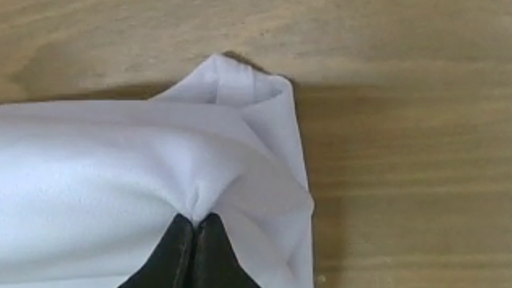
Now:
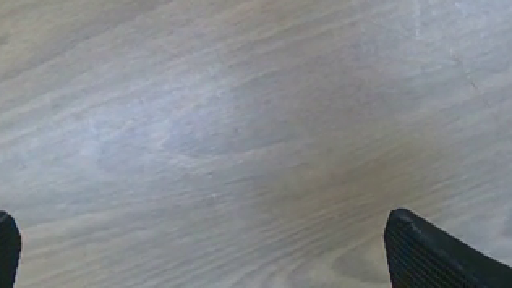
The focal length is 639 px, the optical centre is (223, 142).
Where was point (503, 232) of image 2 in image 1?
out of view
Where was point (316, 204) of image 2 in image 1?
out of view
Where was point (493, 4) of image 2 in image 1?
out of view
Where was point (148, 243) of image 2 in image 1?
out of view
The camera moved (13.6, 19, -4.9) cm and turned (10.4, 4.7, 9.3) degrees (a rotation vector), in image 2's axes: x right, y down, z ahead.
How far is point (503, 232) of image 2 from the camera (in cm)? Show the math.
Same point in image 1: out of view, so can't triangulate
Depth by eye ≈ 23.6 cm
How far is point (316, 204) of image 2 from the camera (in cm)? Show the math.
Same point in image 1: out of view, so can't triangulate
Depth by eye ≈ 25.3 cm
